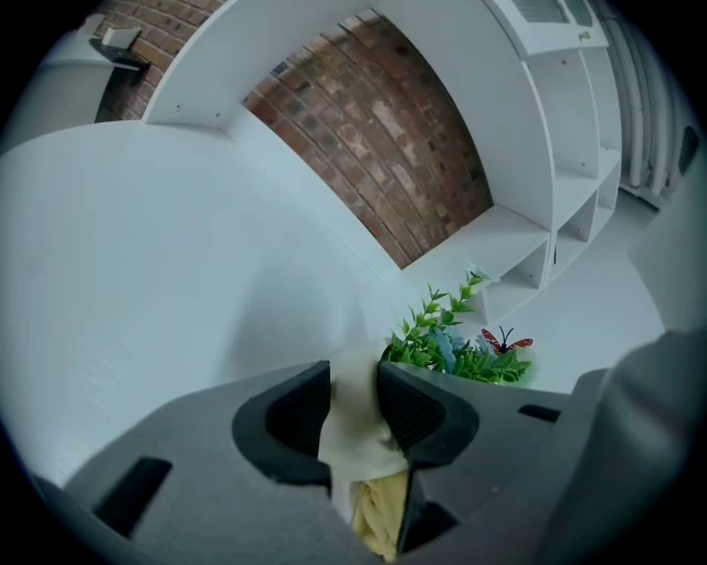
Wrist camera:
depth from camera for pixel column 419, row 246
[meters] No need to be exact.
0.63 meters
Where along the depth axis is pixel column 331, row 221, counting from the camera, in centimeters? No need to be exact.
44 centimeters
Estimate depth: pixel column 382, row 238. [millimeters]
592 millimeters
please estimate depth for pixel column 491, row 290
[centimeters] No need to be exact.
56 centimeters
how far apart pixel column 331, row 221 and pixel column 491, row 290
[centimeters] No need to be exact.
66 centimeters
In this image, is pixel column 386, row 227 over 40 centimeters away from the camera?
yes
